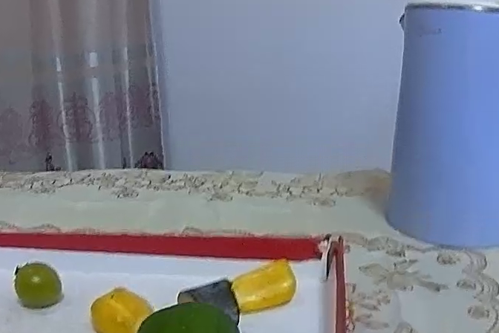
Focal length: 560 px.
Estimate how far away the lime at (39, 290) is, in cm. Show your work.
Actual size ≈ 3.6 cm
Edge pixels: (29, 262), (45, 307)
Size in the image = √((45 − 29)² + (307 − 262)²) = 48 px
Depth = focal length × actual size ÷ size in the image = 560 × 3.6 ÷ 48 = 42.0 cm
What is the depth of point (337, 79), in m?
1.246
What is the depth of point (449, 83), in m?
0.451
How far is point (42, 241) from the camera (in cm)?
47.8
